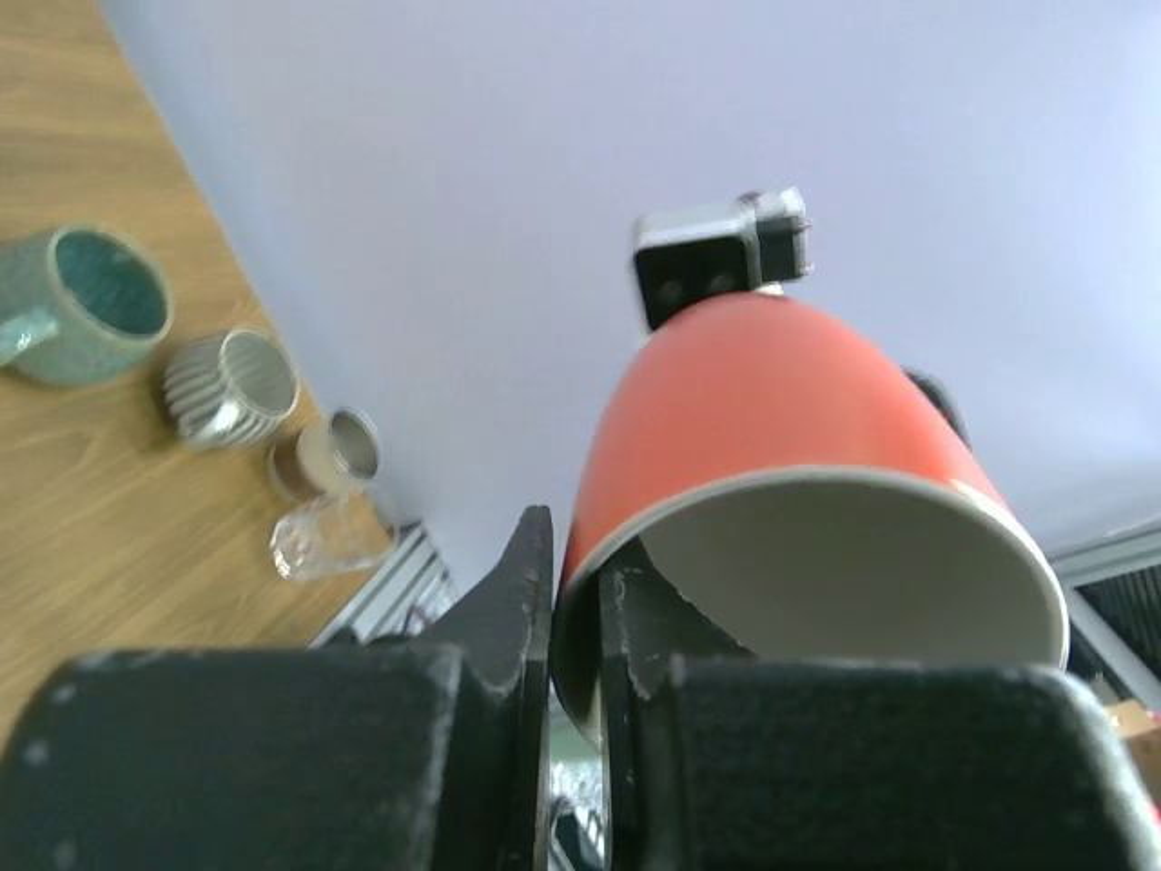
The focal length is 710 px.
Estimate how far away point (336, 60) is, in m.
0.743
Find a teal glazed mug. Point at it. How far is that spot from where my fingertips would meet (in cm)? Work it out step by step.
Where the fingertips would meet: at (577, 525), depth: about 14.9 cm
Teal glazed mug: at (73, 305), depth: about 46.3 cm
Ahead = object depth - fingertip depth = 46.3 - 14.9 = 31.4 cm
Right of the fingertips: about -33.7 cm
Down from the fingertips: about -10.7 cm
Total distance = sqrt(ahead^2 + right^2 + down^2) = sqrt(31.4^2 + (-33.7)^2 + (-10.7)^2) = 47.3 cm
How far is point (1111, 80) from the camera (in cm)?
64.4
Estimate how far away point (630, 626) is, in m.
0.086
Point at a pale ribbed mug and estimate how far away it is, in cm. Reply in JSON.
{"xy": [233, 385], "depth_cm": 59.0}
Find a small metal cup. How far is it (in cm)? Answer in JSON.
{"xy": [331, 456], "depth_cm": 68.0}
